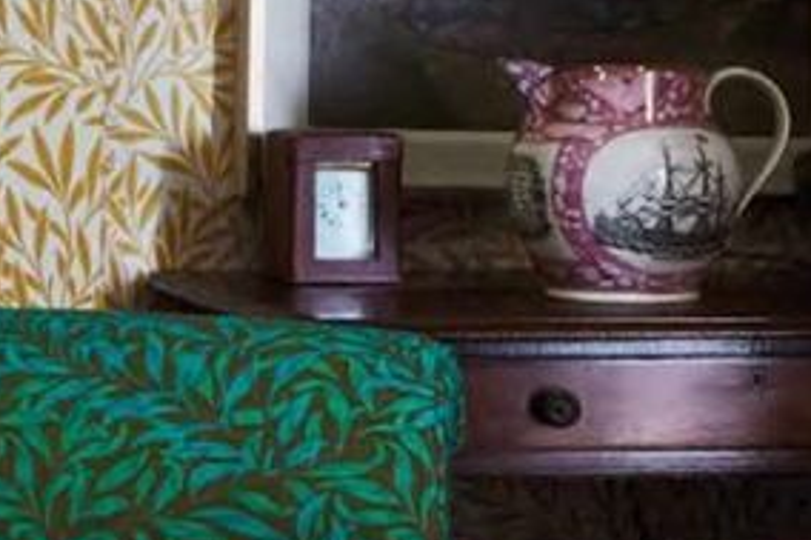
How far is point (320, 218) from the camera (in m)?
3.85
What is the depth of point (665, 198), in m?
3.76
